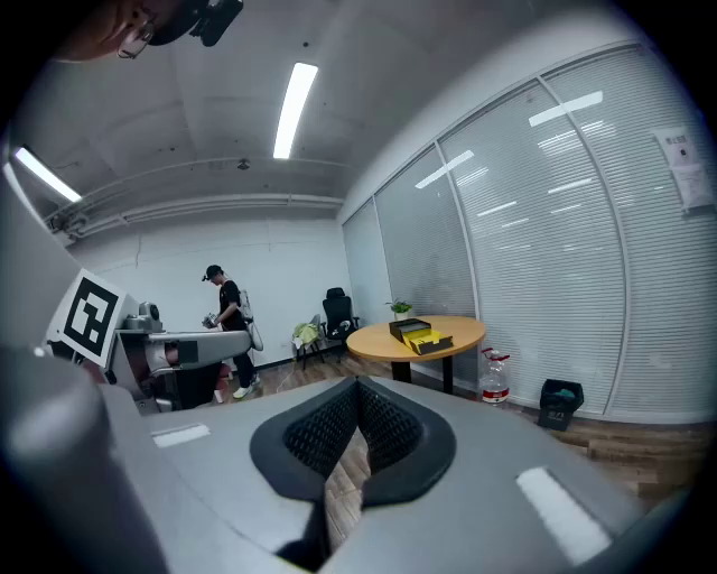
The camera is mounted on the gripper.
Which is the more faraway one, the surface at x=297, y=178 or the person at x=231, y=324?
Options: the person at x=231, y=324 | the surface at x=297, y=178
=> the surface at x=297, y=178
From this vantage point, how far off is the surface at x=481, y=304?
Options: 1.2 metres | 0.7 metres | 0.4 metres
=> 1.2 metres
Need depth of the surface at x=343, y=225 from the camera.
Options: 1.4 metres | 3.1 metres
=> 3.1 metres
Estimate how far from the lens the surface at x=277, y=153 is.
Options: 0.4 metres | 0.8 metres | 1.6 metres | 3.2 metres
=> 1.6 metres
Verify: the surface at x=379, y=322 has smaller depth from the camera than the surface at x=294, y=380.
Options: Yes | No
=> No
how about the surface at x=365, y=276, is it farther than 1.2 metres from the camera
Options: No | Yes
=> Yes
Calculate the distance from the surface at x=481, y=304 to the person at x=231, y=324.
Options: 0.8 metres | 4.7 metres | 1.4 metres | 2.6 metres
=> 2.6 metres
